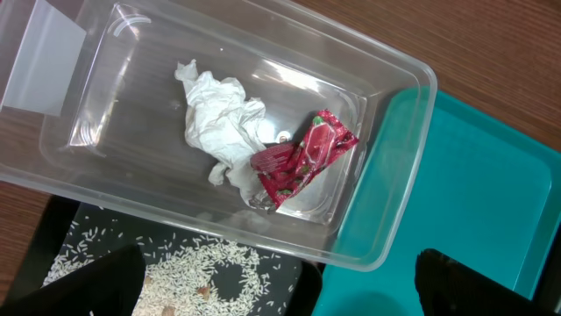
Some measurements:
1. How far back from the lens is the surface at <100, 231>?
289 mm
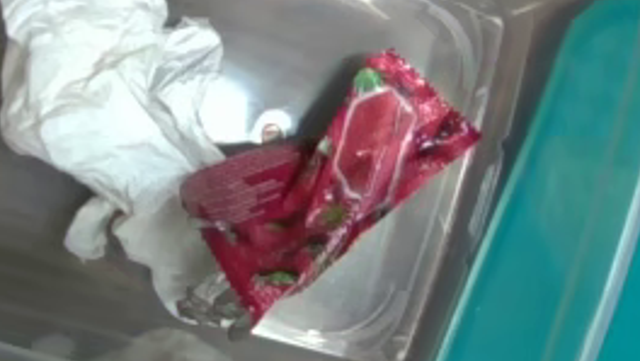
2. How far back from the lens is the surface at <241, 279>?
248 mm
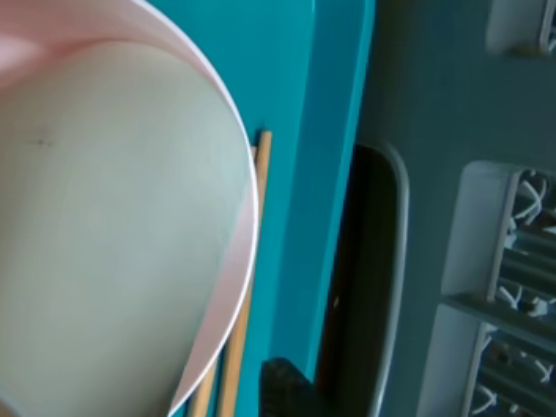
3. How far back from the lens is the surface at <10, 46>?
110 mm
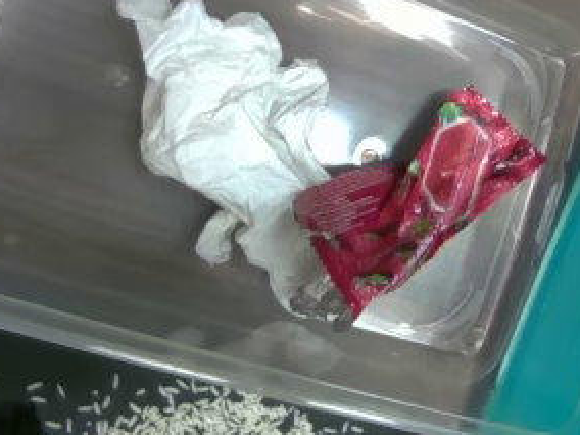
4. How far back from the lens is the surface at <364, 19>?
313 mm
